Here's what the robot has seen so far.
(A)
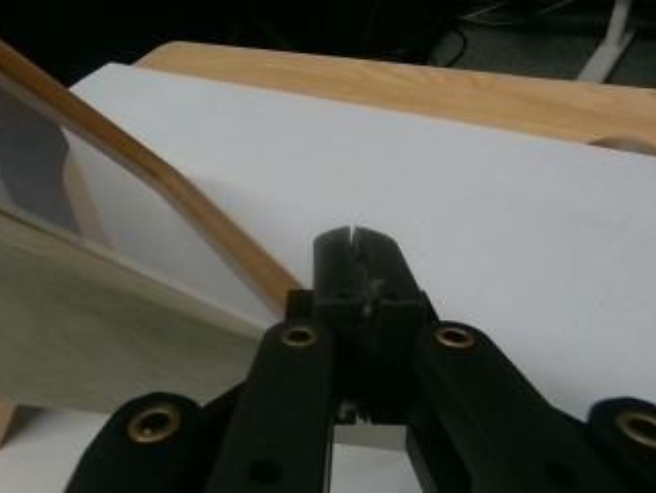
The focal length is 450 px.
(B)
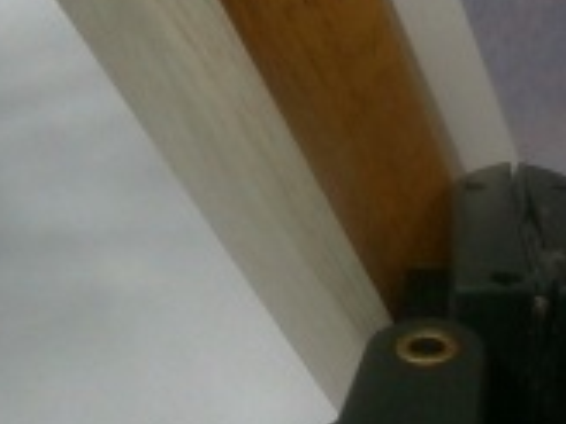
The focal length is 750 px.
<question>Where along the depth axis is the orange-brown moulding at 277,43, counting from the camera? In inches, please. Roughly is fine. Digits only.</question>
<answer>3</answer>
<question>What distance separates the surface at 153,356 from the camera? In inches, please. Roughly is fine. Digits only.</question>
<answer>9</answer>
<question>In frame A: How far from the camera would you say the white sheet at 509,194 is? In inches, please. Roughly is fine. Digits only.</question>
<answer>10</answer>
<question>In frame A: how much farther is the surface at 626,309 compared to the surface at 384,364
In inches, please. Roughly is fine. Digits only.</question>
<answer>5</answer>
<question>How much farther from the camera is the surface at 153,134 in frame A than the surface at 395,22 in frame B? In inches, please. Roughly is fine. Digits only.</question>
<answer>12</answer>
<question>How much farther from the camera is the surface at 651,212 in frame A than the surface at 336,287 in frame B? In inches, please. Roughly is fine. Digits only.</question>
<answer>5</answer>
